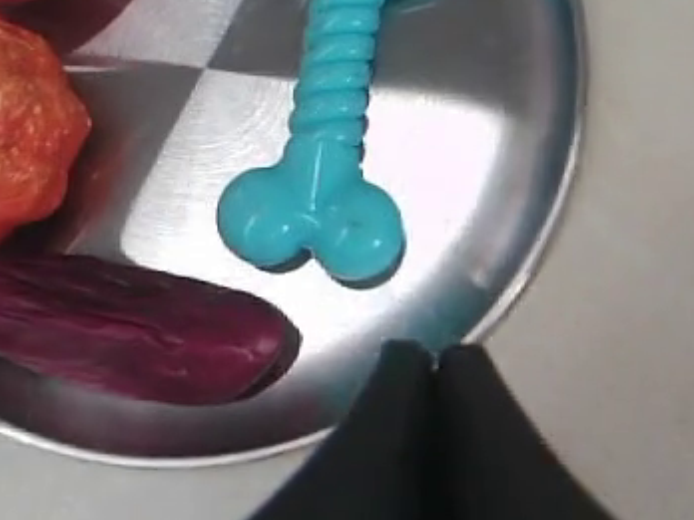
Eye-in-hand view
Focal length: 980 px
### What distance along the pointing axis separates the jaws from the bone seen at column 314, row 204? Report lengths in cm. Number only.
18.3

### Is the plate seen at column 180, row 34 within a radius of 50 cm around the gripper fingertips? Answer yes or no.
Yes

### How far do the fingertips need to slide left or right to match up with the bone seen at column 314, row 204? Report lengths in cm.
left by 3.0

